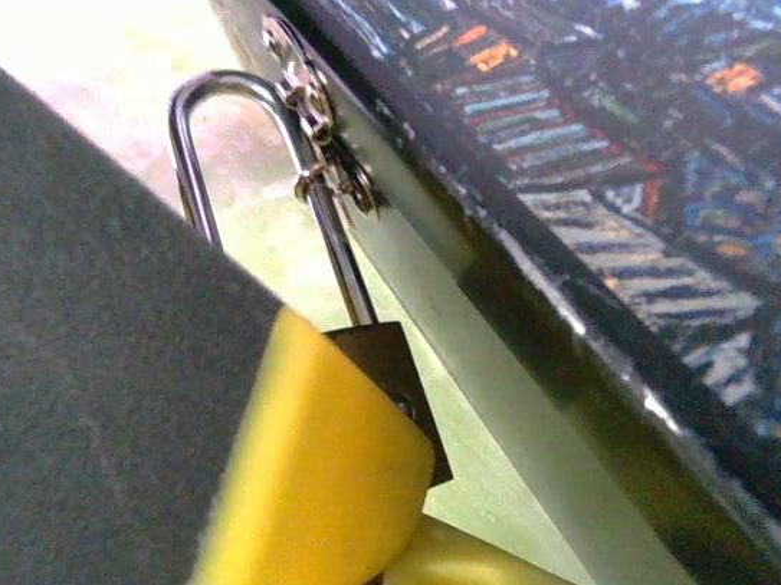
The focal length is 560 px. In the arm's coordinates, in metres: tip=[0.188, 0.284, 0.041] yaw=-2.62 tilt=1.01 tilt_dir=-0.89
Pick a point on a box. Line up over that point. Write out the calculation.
Box: at (586, 134)
Where the gripper would land: (369, 540)
Gap right in the image ≈ 0.039 m
Gap up in the image ≈ 0.034 m
Image right, in the arm's axes = (cos(yaw), sin(yaw)) = (cos(-2.62), sin(-2.62)) = (-0.867, -0.498)
Image up, in the arm's axes = (-sin(yaw), cos(yaw)) = (0.498, -0.867)
Move = gap right * image right + gap up * image up = 0.039 * (-0.867, -0.498) + 0.034 * (0.498, -0.867) = (-0.017, -0.049) m
Goal = tip + move = (0.188, 0.284) + (-0.017, -0.049) = (0.171, 0.235) m
Length of the move = sqrt((-0.017)^2 + (-0.049)^2) = 0.052 m
Lined up before moving (within 0.02 m)? 0.052 >= 0.02, so no
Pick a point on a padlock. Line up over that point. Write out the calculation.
Padlock: at (391, 367)
Where the gripper would land: (369, 540)
Gap right in the image ≈ 0.010 m
Gap up in the image ≈ 0.021 m
Image right, in the arm's axes = (cos(yaw), sin(yaw)) = (cos(-2.62), sin(-2.62)) = (-0.867, -0.498)
Image up, in the arm's axes = (-sin(yaw), cos(yaw)) = (0.498, -0.867)
Move = gap right * image right + gap up * image up = 0.010 * (-0.867, -0.498) + 0.021 * (0.498, -0.867) = (0.002, -0.023) m
Goal = tip + move = (0.188, 0.284) + (0.002, -0.023) = (0.190, 0.261) m
Length of the move = sqrt(0.002^2 + (-0.023)^2) = 0.023 m
Lined up before moving (within 0.02 m)? 0.023 >= 0.02, so no
